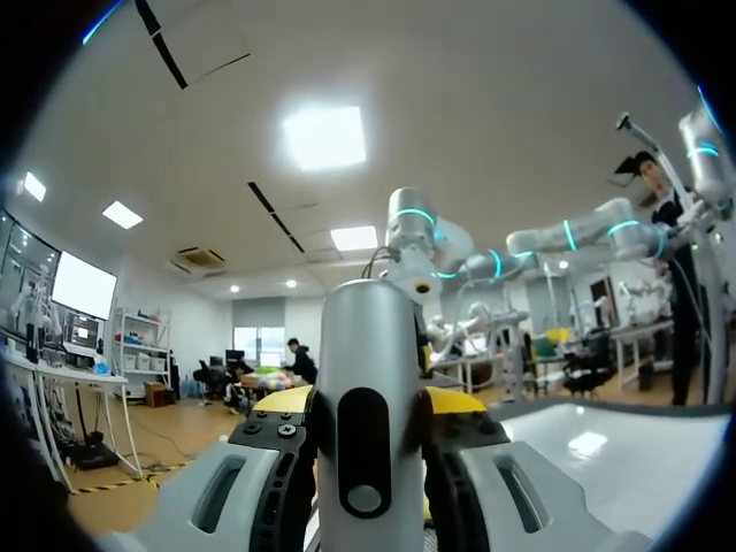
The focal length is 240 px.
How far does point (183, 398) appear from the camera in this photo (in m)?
3.284

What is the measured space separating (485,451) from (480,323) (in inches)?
63.58

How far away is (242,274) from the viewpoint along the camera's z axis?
419.1 cm

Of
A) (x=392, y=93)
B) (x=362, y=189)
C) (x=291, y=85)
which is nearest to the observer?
(x=291, y=85)

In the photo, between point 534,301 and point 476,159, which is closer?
point 476,159

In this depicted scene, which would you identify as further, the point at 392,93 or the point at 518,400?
the point at 518,400

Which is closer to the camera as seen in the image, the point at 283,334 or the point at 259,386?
the point at 259,386

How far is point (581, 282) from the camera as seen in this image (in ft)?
13.076

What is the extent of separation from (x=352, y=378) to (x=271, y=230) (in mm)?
3309

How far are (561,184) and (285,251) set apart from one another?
4068 millimetres

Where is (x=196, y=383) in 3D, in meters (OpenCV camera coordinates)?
(-3.691, 2.056, 3.759)

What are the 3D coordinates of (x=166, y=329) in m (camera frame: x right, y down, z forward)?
(-3.941, 0.853, 3.317)

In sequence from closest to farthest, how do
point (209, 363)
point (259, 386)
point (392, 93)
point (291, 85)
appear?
1. point (291, 85)
2. point (392, 93)
3. point (259, 386)
4. point (209, 363)

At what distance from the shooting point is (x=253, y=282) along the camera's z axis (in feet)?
14.646

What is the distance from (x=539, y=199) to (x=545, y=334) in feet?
9.867

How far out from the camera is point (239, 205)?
239.8 cm

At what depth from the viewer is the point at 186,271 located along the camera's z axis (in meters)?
3.764

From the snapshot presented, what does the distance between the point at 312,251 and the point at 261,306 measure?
2.449m

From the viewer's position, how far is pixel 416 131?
175.0 cm

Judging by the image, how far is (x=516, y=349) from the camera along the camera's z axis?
6.349ft

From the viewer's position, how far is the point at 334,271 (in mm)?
4437

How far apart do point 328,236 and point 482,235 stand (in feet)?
7.656

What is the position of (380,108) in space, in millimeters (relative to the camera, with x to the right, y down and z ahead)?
(47, -1346, 1511)
